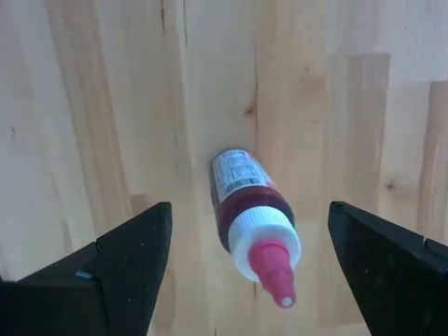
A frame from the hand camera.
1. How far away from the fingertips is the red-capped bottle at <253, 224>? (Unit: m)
0.007 m
